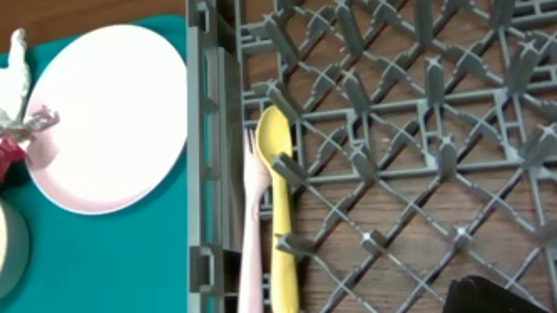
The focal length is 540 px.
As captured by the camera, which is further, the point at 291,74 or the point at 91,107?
the point at 91,107

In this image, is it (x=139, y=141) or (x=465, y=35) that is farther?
(x=139, y=141)

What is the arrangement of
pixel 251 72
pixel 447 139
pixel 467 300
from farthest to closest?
pixel 251 72 > pixel 447 139 > pixel 467 300

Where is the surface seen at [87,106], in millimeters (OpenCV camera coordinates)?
(-191, -49, 521)

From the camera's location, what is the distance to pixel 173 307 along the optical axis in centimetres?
45.5

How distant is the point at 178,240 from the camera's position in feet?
1.533

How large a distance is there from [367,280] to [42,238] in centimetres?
30.1

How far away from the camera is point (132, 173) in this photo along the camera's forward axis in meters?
0.489

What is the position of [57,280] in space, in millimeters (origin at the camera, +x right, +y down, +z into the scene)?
(-204, 115, 489)

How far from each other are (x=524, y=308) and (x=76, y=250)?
1.533ft

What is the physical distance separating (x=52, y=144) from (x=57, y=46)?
113 millimetres

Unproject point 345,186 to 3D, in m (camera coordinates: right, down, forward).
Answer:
(0.049, 0.022, 0.435)

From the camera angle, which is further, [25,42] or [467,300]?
[25,42]

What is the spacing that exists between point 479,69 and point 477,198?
3.69 inches

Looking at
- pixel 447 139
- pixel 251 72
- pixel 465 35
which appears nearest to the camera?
pixel 447 139

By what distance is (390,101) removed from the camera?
0.441 metres

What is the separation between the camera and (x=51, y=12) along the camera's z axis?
22.63 inches

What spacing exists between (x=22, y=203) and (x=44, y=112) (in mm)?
94

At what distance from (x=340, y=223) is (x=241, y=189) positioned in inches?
3.08

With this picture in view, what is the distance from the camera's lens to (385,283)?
1.359 ft

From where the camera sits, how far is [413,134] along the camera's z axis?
433 millimetres

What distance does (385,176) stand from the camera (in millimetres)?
427

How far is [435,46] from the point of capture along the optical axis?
1.430 feet
